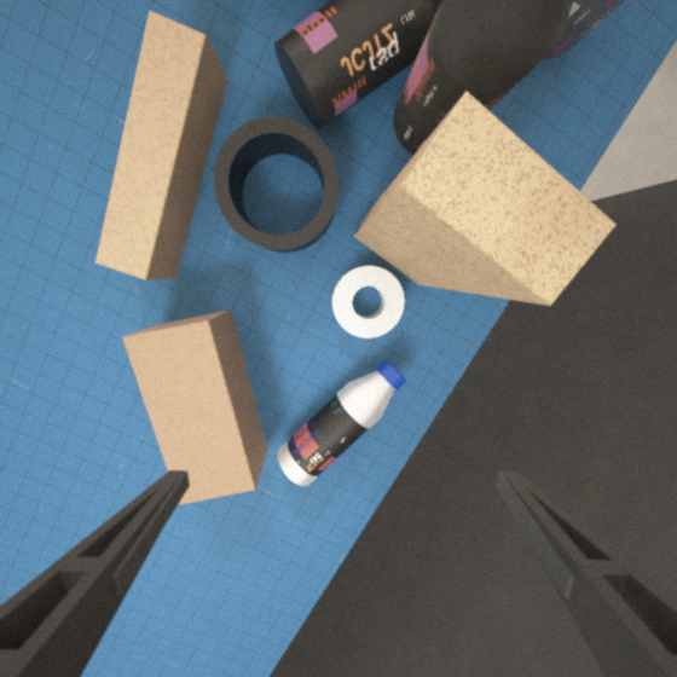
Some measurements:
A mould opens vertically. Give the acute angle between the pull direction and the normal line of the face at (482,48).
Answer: ~63°
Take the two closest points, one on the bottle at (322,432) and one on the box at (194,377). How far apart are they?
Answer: ~0.015 meters
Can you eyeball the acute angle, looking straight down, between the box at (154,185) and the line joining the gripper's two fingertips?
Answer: ~70°
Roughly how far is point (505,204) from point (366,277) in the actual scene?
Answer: ~0.182 meters
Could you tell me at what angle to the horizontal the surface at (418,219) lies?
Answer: ~90°
